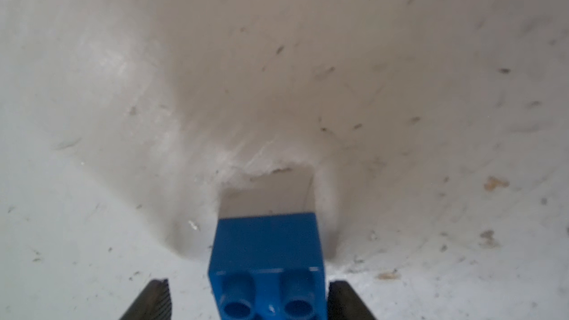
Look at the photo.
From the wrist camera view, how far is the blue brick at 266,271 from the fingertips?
Approximately 22 mm.
